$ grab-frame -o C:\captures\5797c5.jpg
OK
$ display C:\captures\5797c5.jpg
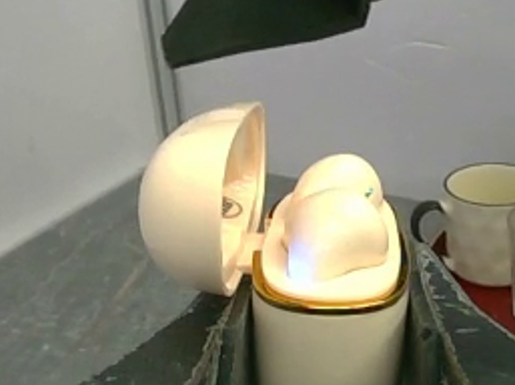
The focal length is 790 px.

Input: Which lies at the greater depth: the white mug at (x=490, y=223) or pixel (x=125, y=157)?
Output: I think pixel (x=125, y=157).
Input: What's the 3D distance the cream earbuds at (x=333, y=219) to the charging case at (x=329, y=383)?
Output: About 22 millimetres apart.
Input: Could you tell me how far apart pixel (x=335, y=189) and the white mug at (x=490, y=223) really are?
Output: Around 567 millimetres.
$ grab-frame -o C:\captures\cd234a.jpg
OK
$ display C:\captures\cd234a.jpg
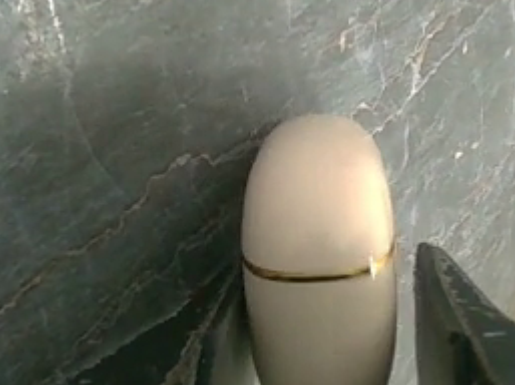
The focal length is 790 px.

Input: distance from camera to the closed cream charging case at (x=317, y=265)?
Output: It's roughly 114 millimetres from the lens.
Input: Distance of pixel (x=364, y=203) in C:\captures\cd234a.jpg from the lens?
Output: It's about 118 millimetres away.
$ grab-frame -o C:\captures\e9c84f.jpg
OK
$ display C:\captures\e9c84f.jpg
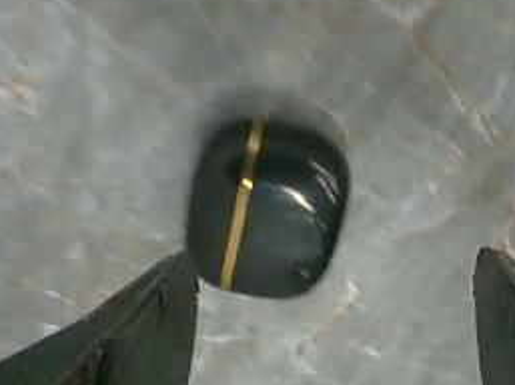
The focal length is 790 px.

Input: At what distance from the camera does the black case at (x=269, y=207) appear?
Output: It's 215 millimetres away.
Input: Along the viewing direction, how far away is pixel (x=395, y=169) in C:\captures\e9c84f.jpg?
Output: Looks like 231 millimetres.
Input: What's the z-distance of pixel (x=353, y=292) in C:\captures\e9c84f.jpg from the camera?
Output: Depth: 252 millimetres.
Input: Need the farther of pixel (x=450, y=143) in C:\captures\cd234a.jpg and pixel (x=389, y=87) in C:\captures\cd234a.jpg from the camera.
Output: Pixel (x=450, y=143) in C:\captures\cd234a.jpg is further.
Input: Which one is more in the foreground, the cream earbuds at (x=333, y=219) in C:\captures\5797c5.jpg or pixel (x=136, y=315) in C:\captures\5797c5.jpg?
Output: That would be the cream earbuds at (x=333, y=219) in C:\captures\5797c5.jpg.
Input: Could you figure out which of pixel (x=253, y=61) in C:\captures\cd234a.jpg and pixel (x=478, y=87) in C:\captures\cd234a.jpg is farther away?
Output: That would be pixel (x=478, y=87) in C:\captures\cd234a.jpg.
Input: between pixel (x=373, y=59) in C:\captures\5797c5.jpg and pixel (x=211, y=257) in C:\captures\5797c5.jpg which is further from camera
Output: pixel (x=373, y=59) in C:\captures\5797c5.jpg
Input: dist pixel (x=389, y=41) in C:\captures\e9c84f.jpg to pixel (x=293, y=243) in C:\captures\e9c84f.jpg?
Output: Best guess: 62 millimetres.
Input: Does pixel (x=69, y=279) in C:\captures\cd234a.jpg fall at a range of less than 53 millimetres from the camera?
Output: no
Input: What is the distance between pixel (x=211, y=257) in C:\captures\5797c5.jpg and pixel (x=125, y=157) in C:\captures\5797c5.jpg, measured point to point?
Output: About 934 millimetres.
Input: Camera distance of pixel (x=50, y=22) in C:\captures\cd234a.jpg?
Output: I'd estimate 103 millimetres.
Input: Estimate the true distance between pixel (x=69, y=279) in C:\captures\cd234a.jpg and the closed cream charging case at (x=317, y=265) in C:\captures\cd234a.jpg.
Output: roughly 37 millimetres
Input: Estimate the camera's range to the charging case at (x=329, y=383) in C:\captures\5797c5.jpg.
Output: 106 millimetres, roughly.
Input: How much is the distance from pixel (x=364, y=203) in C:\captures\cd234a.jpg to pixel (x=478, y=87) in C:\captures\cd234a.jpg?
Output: Approximately 110 millimetres.
